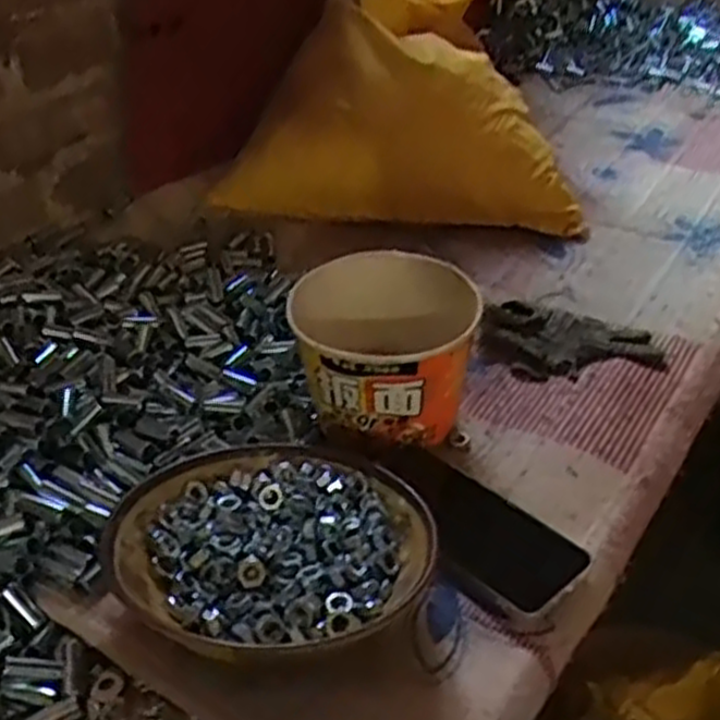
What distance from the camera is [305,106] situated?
96.6 cm

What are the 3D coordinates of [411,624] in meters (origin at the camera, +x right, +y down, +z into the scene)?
(0.030, 0.158, 0.505)

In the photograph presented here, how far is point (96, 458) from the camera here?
1.997 ft

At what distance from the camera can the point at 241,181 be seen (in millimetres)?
1016

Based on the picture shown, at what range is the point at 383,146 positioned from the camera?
3.127ft

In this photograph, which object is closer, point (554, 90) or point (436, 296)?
point (436, 296)

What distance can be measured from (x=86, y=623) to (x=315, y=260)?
0.490m

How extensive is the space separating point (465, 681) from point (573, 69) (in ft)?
3.883

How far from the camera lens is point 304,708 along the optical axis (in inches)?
18.03

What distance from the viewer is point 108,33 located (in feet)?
2.876

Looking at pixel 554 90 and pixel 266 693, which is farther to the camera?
pixel 554 90

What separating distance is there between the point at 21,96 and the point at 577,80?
926 millimetres

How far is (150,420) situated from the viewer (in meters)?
0.637

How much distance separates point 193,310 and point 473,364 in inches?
10.17

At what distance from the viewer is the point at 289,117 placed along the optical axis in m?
0.977

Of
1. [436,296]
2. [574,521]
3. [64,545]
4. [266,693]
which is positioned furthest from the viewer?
[436,296]

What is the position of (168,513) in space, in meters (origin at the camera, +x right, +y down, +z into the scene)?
(-0.123, 0.098, 0.539)

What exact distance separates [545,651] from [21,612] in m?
0.321

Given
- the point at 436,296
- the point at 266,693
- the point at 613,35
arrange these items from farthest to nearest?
the point at 613,35 > the point at 436,296 > the point at 266,693

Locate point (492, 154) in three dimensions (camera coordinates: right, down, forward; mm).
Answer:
(138, -213, 898)

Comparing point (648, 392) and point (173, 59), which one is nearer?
point (648, 392)

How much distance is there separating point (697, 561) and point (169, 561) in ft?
2.756

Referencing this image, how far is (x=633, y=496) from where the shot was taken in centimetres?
62.2
